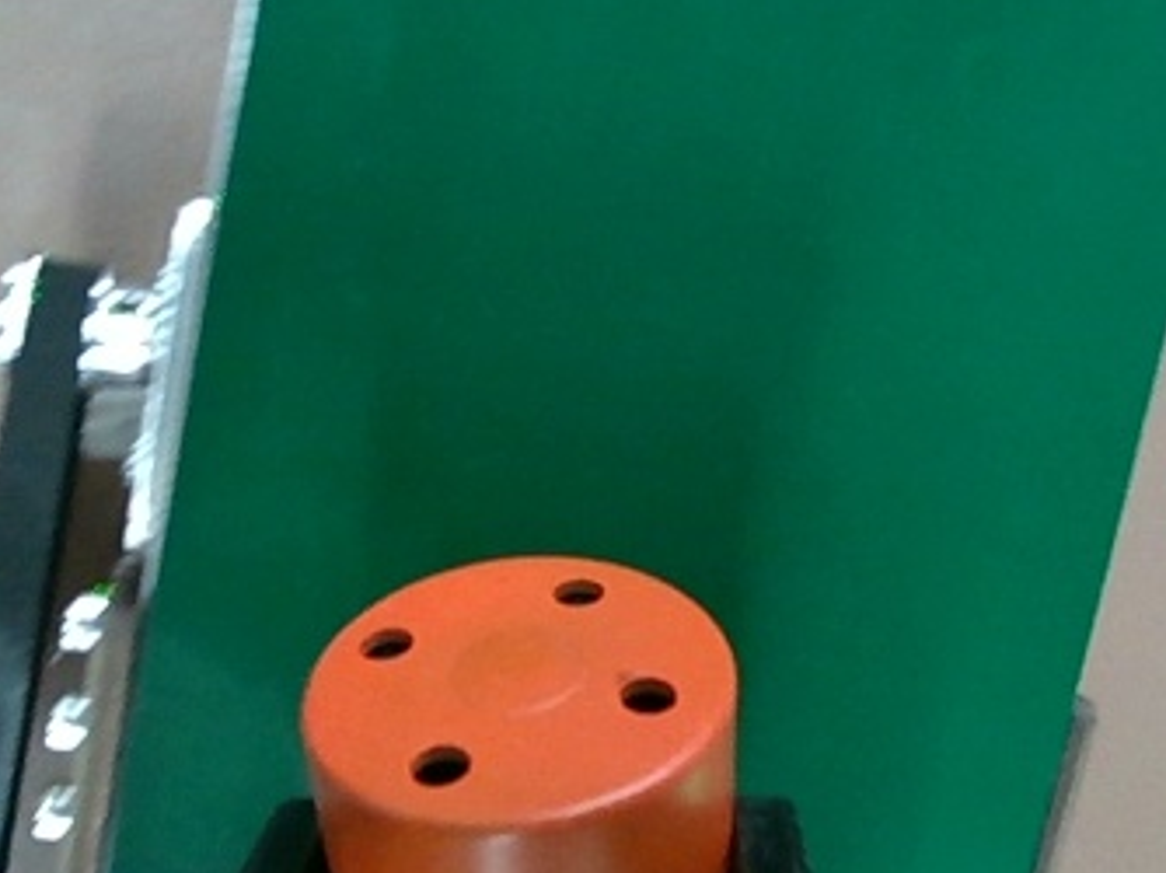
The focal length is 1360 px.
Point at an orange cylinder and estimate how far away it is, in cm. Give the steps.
Position in the image: (521, 721)
Edges: (333, 871), (727, 871)
Span in the image = 727 - 333 = 394 px
Physical span: about 4.0 cm
Distance = focal length * physical span / span in the image = 1360 * 4.0 / 394 = 13.8 cm
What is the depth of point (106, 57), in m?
0.234
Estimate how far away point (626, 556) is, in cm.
20.0
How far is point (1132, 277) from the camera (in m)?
0.212
